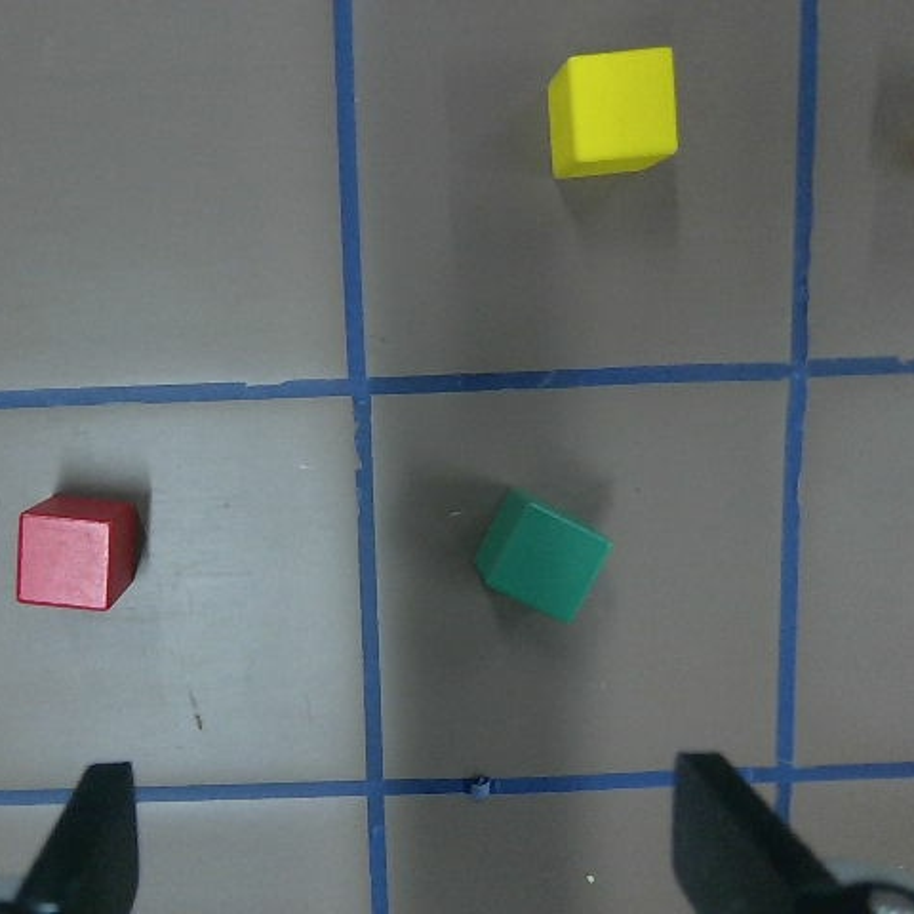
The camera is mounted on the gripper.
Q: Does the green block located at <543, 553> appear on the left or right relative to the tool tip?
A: right
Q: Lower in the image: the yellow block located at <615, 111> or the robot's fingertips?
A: the robot's fingertips
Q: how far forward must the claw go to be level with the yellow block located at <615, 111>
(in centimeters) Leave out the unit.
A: 28.1
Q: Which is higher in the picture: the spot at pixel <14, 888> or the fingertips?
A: the fingertips
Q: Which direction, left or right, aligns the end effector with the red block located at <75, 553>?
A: left
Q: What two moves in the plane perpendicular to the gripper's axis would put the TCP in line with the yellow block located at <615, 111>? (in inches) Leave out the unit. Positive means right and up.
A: 4.8, 7.6
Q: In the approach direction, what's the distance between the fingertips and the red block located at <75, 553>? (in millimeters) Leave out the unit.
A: 291
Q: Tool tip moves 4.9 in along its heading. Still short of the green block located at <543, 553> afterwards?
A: yes
